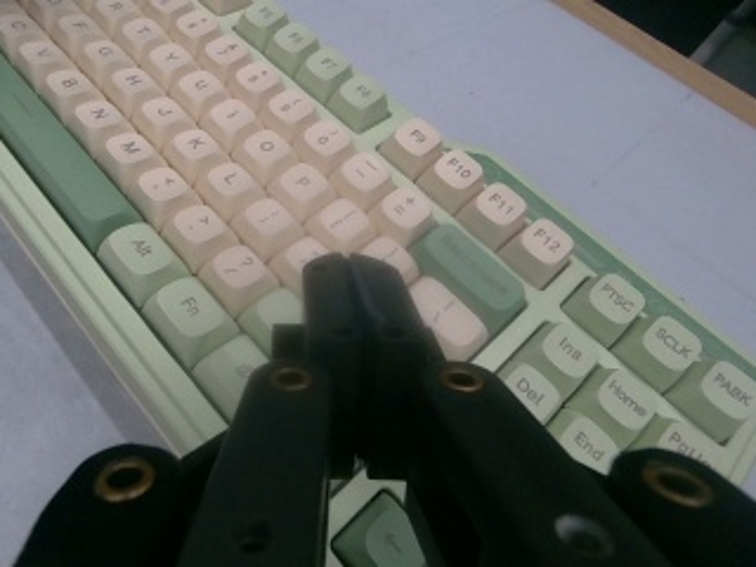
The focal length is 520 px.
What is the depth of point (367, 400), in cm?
8.0
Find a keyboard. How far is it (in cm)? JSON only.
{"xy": [185, 147], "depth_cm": 16.9}
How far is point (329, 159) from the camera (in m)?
0.174
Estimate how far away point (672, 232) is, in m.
0.243
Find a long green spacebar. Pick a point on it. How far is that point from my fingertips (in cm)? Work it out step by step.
Where the fingertips would meet: at (344, 313), depth ~ 11.2 cm
Long green spacebar: at (93, 206), depth ~ 15.1 cm
Forward = object depth - fingertip depth = 15.1 - 11.2 = 3.9 cm
Right of the fingertips ~ -7.1 cm
Down from the fingertips ~ -2.9 cm
Distance = sqrt(forward**2 + right**2 + down**2) = sqrt(3.9**2 + (-7.1)**2 + (-2.9)**2) = 8.6 cm
